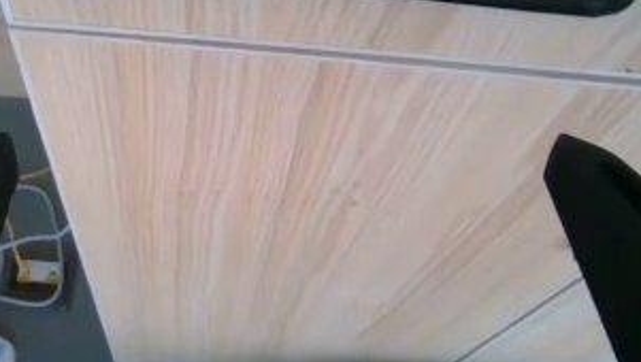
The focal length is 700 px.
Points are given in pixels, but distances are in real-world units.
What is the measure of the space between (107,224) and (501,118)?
29.6 cm

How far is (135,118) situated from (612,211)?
1.062ft

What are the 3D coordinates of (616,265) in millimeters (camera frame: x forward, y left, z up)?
(114, -45, -13)

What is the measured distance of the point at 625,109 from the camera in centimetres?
40.8

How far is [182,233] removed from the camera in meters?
0.54

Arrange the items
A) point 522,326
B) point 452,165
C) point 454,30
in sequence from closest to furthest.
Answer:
point 454,30 → point 452,165 → point 522,326

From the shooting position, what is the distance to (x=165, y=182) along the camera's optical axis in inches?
18.49

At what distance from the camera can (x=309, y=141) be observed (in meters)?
0.43

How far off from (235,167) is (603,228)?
0.35 m

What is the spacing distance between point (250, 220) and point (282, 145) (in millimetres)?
110

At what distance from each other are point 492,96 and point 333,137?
9.3cm

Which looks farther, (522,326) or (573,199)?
(522,326)

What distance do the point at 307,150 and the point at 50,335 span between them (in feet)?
2.30

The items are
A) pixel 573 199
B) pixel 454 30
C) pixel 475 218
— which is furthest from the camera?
pixel 475 218

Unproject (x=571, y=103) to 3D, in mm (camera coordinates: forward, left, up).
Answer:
(400, -134, 42)

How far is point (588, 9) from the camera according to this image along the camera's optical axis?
0.32m

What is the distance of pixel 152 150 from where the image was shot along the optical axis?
1.416 feet

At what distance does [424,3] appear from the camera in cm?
32.7

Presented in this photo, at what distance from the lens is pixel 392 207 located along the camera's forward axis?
0.51 meters

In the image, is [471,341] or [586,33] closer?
[586,33]

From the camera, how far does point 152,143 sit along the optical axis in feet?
1.40

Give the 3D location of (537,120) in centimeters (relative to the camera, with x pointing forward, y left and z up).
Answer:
(41.5, -12.1, 3.5)

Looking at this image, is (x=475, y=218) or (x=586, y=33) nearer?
(x=586, y=33)
